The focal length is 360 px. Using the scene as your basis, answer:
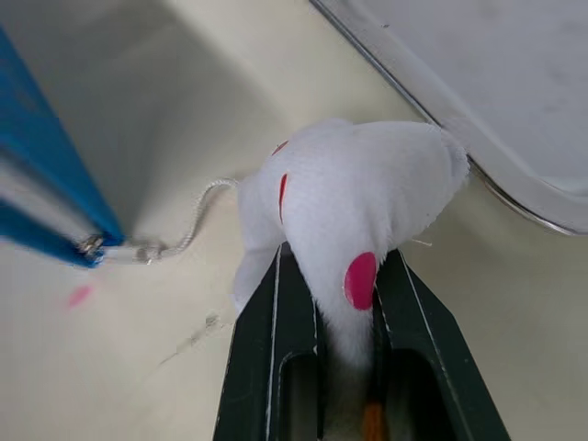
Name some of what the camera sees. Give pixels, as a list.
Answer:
- thin string (175, 246)

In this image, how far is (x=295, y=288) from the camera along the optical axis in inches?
2.59

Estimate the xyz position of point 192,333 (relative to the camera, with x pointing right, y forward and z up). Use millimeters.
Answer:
(-35, 126, -40)

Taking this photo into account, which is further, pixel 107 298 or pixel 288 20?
pixel 288 20

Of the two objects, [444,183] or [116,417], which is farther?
[116,417]

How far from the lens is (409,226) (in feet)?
0.23

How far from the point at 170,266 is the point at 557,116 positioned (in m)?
0.15

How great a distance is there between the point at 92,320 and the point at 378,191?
0.385 ft

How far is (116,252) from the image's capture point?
0.14 m

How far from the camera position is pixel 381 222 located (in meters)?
0.07

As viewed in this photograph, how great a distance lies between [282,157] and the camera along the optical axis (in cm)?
7.9

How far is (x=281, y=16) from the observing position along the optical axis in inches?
6.54

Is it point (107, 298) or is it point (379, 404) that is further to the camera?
point (107, 298)

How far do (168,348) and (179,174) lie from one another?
0.07 meters

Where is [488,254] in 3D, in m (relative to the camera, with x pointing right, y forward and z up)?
(0.065, 0.121, -0.012)

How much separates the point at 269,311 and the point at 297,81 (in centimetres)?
11.9

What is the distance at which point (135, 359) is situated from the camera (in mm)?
125

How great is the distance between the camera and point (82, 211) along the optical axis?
0.391 feet
